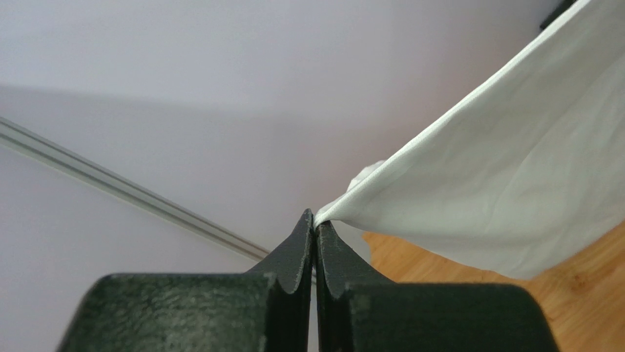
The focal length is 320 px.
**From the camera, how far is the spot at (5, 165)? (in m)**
0.549 metres

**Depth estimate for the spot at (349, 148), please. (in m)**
0.772 metres

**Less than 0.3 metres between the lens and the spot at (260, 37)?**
no

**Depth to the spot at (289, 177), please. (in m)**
0.760 metres

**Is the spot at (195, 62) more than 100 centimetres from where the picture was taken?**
no

